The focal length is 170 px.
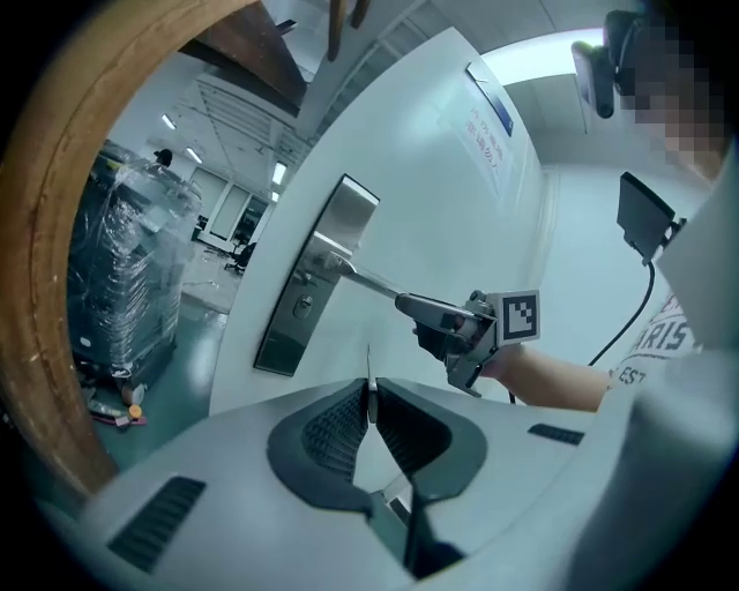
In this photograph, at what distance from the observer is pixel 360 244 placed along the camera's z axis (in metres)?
0.274

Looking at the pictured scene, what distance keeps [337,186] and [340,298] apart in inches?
6.72

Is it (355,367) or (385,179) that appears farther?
(355,367)

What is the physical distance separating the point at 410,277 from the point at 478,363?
0.638 ft

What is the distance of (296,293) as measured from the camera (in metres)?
0.236

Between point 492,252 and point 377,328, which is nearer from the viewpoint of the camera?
point 377,328

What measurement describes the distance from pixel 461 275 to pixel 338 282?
12.52 inches

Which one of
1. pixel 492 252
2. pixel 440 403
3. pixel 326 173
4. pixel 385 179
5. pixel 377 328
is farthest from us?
pixel 492 252

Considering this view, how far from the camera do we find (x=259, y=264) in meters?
0.204

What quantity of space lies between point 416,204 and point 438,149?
0.148m

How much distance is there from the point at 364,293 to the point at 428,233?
18.1 centimetres

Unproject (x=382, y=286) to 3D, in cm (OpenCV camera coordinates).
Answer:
(1.8, -1.3, 24.1)

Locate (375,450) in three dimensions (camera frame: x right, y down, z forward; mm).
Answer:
(18, 489, 444)

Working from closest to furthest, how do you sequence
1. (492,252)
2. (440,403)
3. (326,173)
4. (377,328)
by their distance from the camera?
(440,403)
(326,173)
(377,328)
(492,252)

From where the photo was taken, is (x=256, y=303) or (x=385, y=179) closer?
(x=256, y=303)

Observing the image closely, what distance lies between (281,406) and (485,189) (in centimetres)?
59.6

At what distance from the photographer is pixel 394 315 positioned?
34.3cm

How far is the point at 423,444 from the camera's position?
0.213ft

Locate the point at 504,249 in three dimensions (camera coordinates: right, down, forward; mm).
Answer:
(459, -159, 502)

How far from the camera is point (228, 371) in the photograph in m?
0.215

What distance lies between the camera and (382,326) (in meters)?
0.337

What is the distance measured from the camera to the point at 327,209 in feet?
0.735

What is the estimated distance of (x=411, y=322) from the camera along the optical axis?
37.3 centimetres
